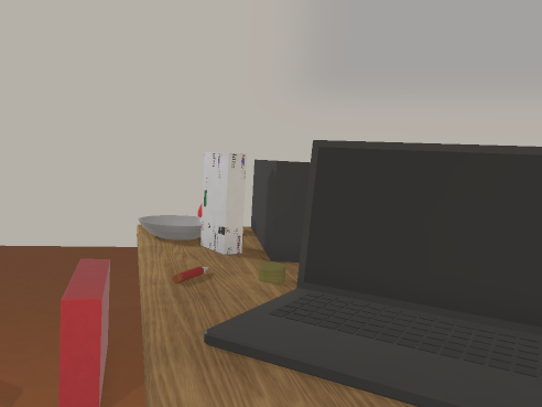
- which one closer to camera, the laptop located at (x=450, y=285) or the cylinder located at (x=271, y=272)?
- The laptop
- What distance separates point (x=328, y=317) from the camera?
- 0.527 m
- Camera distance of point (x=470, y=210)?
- 0.550 m
